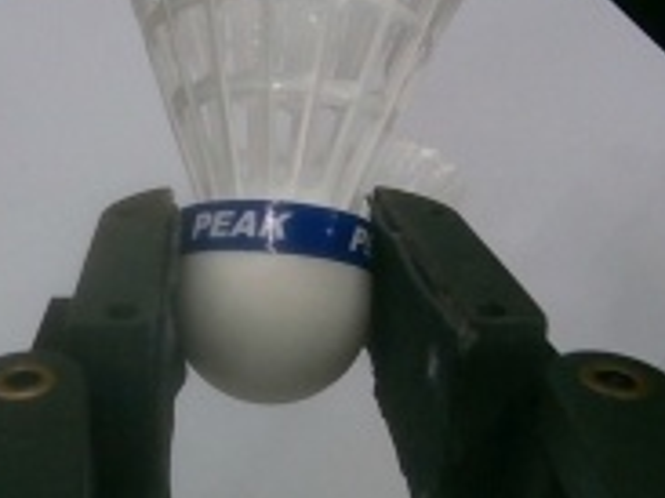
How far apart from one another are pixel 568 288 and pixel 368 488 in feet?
0.55

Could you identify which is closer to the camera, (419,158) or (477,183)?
(419,158)

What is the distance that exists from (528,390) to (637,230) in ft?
1.44

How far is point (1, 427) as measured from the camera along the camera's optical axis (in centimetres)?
6.2

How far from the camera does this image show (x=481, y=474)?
81 mm

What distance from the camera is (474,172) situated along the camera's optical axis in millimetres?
457

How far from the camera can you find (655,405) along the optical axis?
74mm

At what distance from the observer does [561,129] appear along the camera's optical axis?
500 mm

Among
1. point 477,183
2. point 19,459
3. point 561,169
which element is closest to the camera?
point 19,459

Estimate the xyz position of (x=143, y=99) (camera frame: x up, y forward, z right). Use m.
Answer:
(0.075, 0.386, -0.096)

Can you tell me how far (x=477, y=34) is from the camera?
506 millimetres

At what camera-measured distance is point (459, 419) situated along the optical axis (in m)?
0.08

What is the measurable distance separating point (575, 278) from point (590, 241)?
0.091 ft

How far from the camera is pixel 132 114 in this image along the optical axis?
14.98 inches

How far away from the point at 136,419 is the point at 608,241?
43.7 cm

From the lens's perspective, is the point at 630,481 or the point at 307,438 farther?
the point at 307,438

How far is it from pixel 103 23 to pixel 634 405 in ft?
1.24

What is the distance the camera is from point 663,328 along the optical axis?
466 millimetres

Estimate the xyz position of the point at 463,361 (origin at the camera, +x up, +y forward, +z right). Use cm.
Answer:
(-1.0, 7.6, 1.2)

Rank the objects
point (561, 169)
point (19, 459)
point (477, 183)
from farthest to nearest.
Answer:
point (561, 169), point (477, 183), point (19, 459)

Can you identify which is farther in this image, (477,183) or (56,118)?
(477,183)

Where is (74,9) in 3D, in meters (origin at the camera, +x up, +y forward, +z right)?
(0.126, 0.391, -0.135)

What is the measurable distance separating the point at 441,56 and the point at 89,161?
0.23 meters
